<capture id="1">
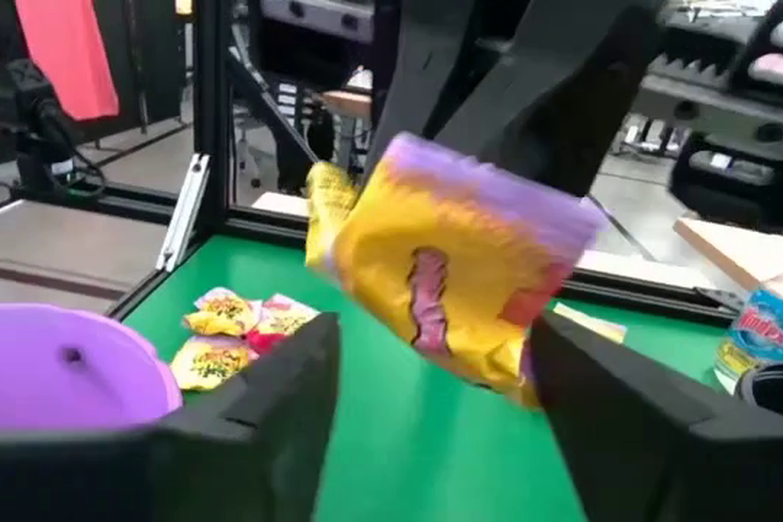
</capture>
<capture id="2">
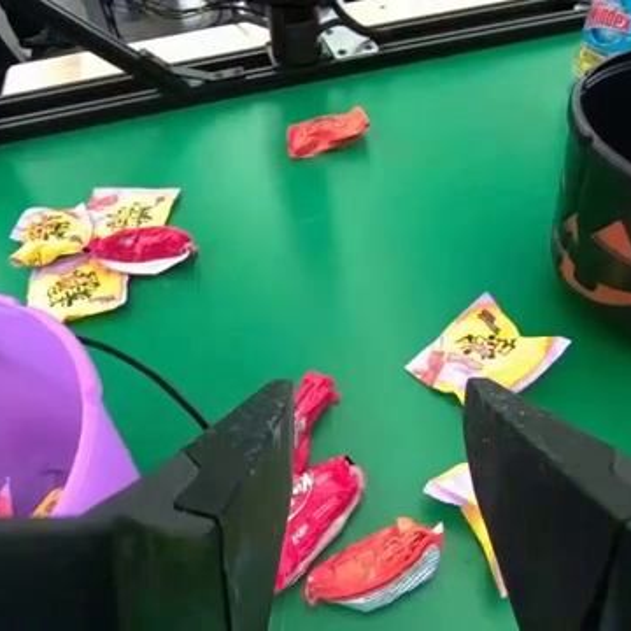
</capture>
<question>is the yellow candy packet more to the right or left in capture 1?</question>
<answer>left</answer>
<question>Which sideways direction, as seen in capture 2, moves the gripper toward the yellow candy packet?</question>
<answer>right</answer>
